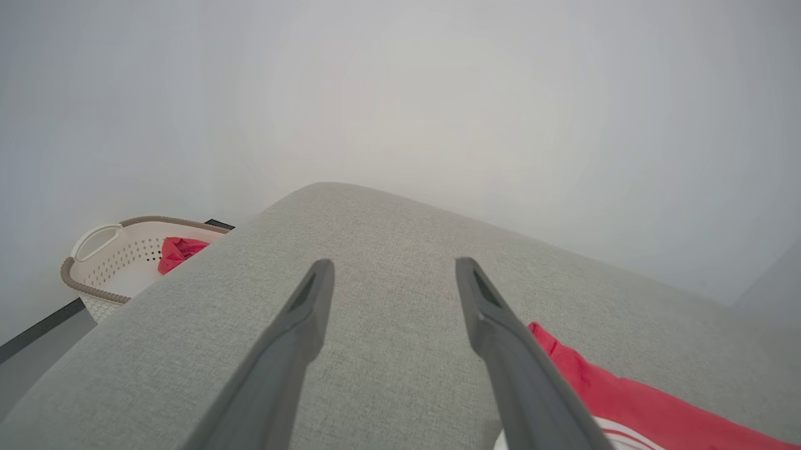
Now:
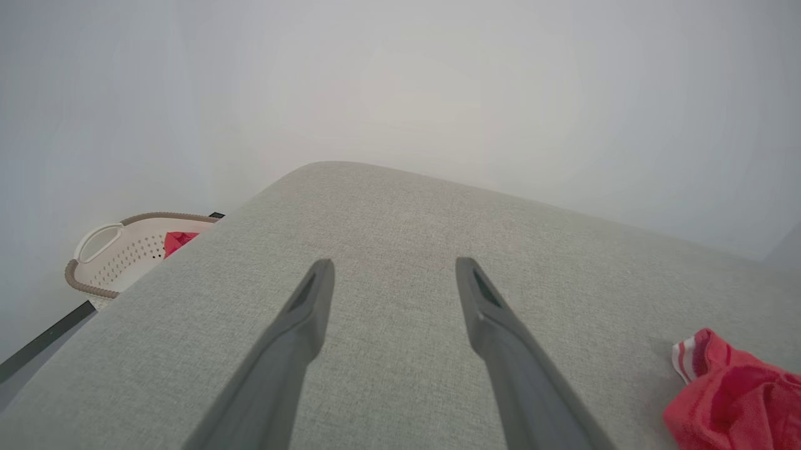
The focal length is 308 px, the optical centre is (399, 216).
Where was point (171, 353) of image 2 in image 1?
[186, 361]
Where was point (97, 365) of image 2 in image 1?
[113, 369]
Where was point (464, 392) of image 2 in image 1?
[455, 413]
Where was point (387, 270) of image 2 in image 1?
[389, 294]
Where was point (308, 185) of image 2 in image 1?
[315, 205]
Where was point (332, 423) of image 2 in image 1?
[336, 435]
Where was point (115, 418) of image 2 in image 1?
[132, 420]
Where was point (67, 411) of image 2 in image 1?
[84, 411]
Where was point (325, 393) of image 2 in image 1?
[330, 407]
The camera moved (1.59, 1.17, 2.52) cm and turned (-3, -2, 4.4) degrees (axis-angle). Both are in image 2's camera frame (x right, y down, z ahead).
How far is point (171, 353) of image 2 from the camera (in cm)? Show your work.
Match in image 1: (186, 361)
Lens distortion: small
Without the rotation = (186, 361) rotated by (3, 2, -4.4) degrees = (217, 353)
Shift in x = 217 - 171 = 46 px
Pixels from centre = 217 - 399 = -182 px
Depth = (focal length * move right - pixels from centre * move ahead) / shift = (308 * 1.59 - (-182) * 2.52) / 46 = (489.72 - (-458.64)) / 46 = 948.36 / 46 = 20.6 cm
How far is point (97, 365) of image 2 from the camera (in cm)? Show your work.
Match in image 1: (113, 369)
Lens distortion: too large to triangulate
Estimated depth: about 19.4 cm
